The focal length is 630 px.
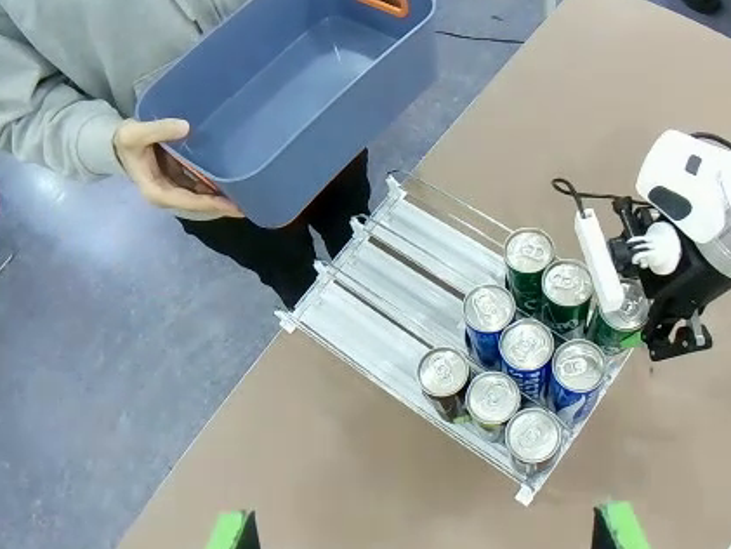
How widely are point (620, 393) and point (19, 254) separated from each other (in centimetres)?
233.1

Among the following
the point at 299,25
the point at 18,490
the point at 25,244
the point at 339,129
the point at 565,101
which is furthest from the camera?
the point at 25,244

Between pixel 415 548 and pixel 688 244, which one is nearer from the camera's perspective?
pixel 688 244

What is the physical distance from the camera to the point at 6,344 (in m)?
2.080

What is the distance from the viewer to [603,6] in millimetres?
923

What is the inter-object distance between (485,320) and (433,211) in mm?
265

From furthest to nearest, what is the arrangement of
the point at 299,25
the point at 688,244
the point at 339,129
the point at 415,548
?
1. the point at 299,25
2. the point at 415,548
3. the point at 339,129
4. the point at 688,244

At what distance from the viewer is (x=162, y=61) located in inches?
26.25

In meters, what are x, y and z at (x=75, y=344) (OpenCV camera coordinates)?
(-1.002, 0.224, 1.990)

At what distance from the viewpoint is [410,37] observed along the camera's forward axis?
1.866ft

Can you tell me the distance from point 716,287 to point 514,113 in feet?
1.639

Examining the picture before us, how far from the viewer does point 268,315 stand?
1.859m

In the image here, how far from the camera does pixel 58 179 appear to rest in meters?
2.384

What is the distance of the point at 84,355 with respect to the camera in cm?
196.2

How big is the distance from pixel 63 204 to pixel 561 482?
225.5 cm

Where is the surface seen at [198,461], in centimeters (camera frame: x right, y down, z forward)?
(-21.5, 23.2, 75.0)

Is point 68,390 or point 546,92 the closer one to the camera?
point 546,92

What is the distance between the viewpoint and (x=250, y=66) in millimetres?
688

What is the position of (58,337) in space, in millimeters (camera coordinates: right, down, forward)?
(-1090, 204, 2023)

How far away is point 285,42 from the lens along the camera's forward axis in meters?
0.705

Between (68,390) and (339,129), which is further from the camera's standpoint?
(68,390)

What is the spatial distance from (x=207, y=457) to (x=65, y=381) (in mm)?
1447

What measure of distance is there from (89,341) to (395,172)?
1166 mm
